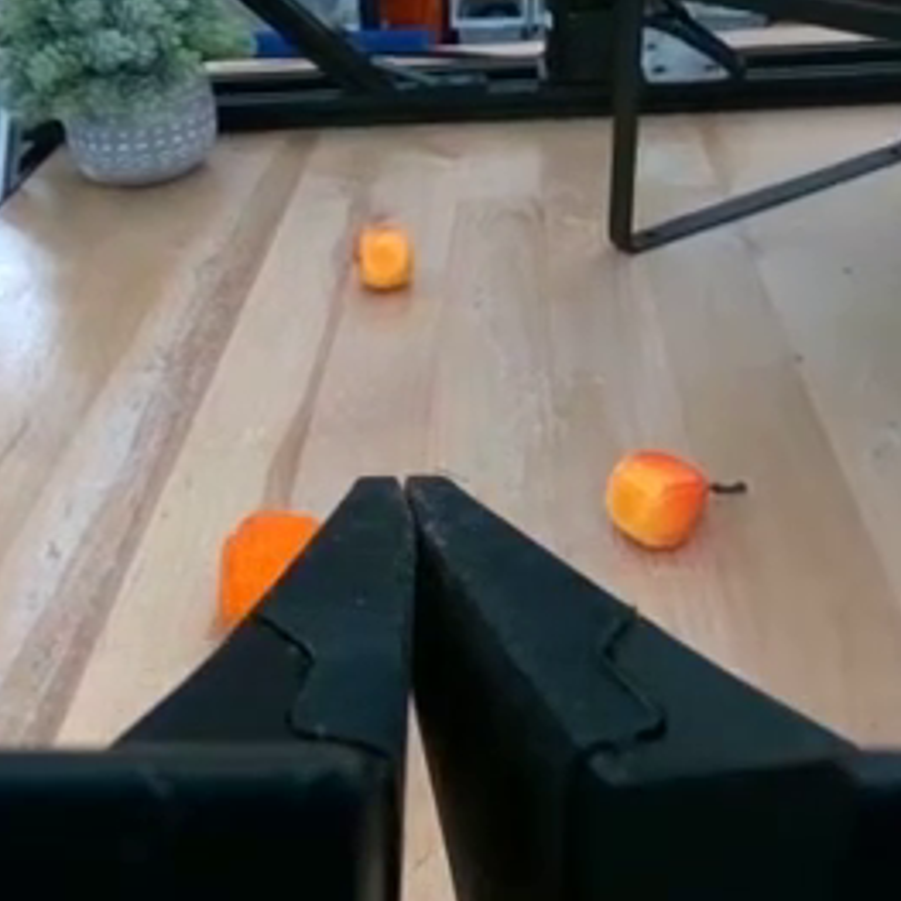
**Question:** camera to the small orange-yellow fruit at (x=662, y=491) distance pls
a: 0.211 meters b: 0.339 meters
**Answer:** b

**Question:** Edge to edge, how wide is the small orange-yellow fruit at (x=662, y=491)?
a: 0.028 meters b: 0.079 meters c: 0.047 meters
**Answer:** a

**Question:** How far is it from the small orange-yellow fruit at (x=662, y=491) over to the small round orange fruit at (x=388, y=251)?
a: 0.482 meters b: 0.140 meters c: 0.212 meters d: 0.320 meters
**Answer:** c

